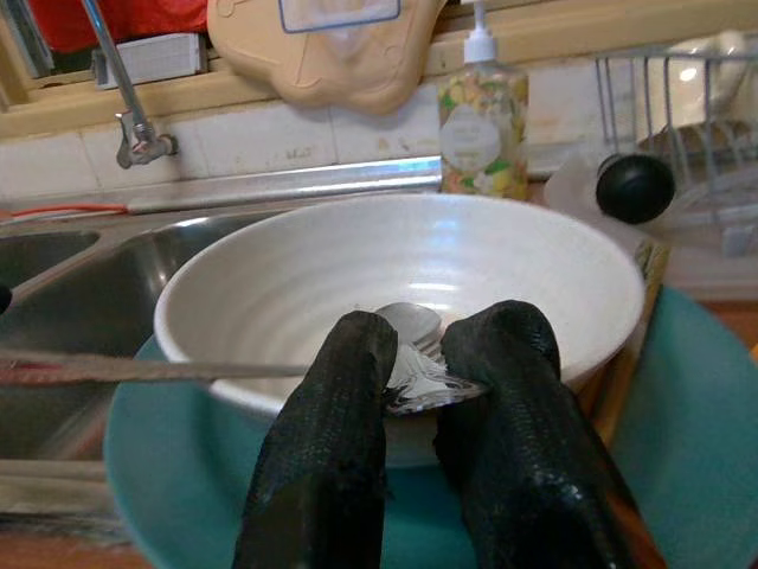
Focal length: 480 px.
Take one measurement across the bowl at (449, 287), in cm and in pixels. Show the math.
Actual size: about 15.9 cm
Endpoints: (181, 268), (642, 301)
Size in pixels = sqrt((642 - 181)^2 + (301 - 268)^2) = 462 px
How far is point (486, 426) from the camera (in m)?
0.07
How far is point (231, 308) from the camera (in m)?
0.19
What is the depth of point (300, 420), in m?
0.07
